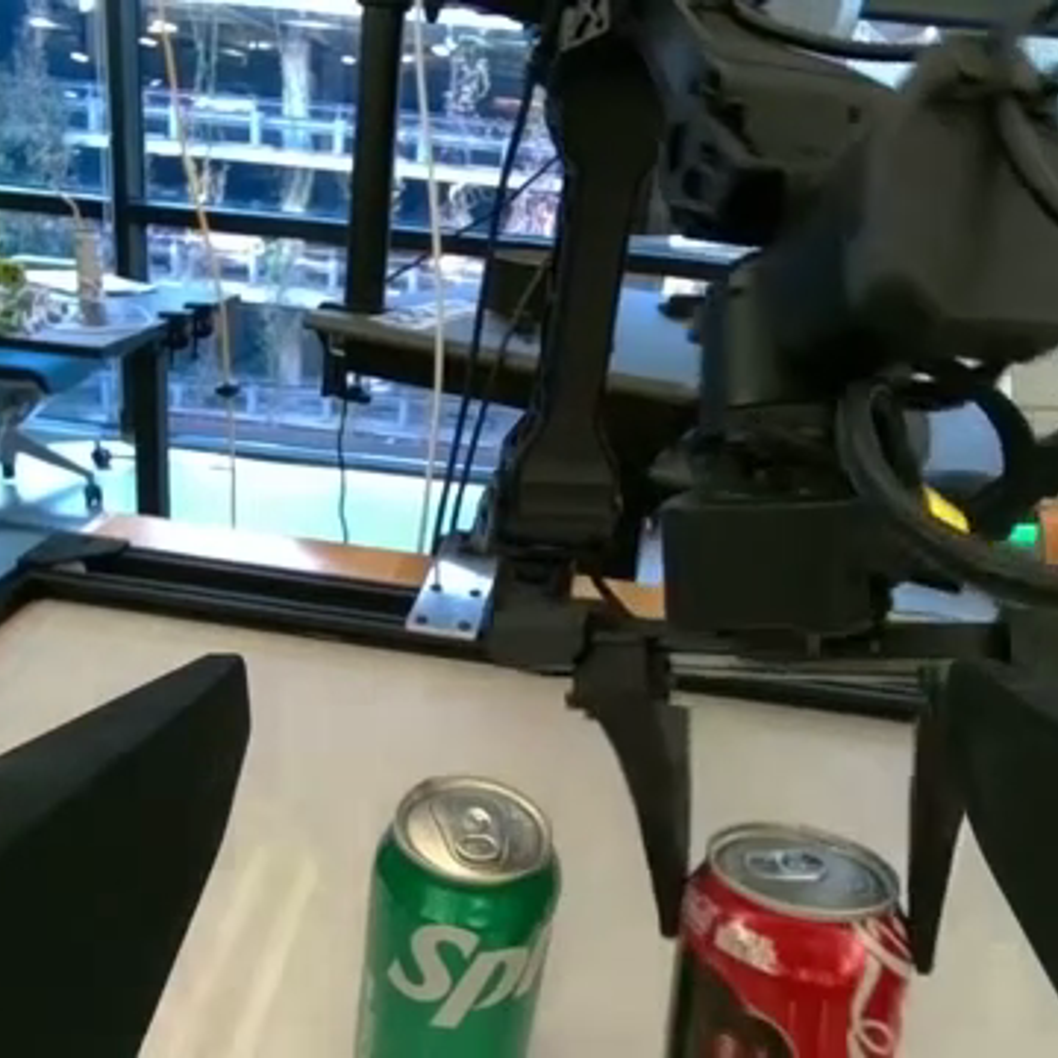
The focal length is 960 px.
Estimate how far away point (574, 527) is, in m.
0.64
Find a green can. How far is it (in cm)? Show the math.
Position in the image: (465, 871)
Edge pixels: (368, 912), (547, 929)
Size in the image = √((547 - 368)² + (929 - 912)²) = 180 px
Real size ≈ 5.9 cm
Distance from the camera = focal length × real size / size in the image = 960 × 5.9 / 180 = 31.5 cm
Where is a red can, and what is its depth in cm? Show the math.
Position in the image: (794, 974)
Edge pixels: (680, 940), (906, 940)
Size in the image = 906 - 680 = 226 px
Real size ≈ 6.2 cm
Distance from the camera = focal length × real size / size in the image = 960 × 6.2 / 226 = 26.3 cm
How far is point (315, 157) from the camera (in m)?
3.24
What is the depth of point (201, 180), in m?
3.22
